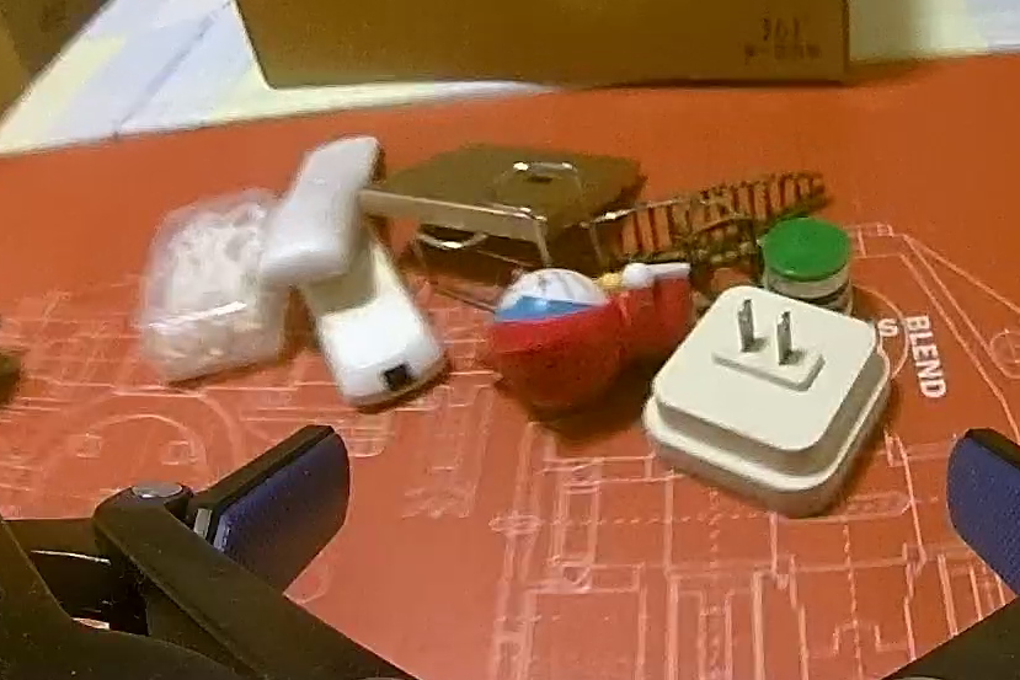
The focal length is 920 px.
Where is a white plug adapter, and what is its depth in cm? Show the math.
Pixel: (770, 399)
Edge pixels: (675, 353), (867, 436)
Size in the image = sqrt((867 - 675)^2 + (436 - 353)^2) = 209 px
Physical size: about 6.3 cm
Distance from the camera = focal length * physical size / size in the image = 920 * 6.3 / 209 = 27.7 cm
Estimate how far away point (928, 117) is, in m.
0.412
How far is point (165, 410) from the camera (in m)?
0.321
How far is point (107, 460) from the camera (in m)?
0.301
